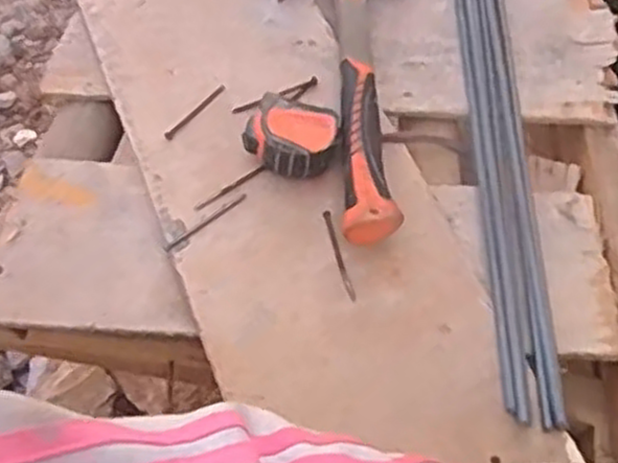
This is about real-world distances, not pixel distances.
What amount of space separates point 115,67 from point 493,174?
340 millimetres

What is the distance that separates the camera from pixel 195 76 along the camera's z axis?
69.0 cm

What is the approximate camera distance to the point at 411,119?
696 mm

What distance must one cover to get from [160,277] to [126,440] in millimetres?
294

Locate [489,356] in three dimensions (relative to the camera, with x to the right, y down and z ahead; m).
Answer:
(0.124, 0.086, 0.555)

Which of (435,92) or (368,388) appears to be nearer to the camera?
(368,388)

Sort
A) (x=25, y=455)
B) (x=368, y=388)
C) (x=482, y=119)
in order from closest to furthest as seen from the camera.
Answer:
(x=25, y=455)
(x=368, y=388)
(x=482, y=119)

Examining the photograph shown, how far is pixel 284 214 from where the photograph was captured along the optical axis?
608mm

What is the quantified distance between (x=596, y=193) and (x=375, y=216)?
207mm

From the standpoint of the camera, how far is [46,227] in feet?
1.981

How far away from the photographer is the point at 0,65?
6.811 feet

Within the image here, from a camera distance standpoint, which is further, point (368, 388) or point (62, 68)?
point (62, 68)

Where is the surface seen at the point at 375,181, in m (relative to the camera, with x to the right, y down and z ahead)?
(0.049, -0.037, 0.584)

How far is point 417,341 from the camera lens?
0.561 m

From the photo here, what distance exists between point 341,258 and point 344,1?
27.6 cm

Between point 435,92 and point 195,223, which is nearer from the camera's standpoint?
point 195,223

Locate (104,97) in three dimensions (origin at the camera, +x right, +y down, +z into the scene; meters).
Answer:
(-0.178, -0.117, 0.689)

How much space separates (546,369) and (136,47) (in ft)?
1.459

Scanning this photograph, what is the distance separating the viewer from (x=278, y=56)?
0.706m

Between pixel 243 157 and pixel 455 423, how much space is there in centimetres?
25.9

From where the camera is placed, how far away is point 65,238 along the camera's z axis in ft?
1.966

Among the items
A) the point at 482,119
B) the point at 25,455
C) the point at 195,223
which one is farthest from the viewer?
the point at 482,119

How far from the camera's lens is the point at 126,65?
70.3 centimetres
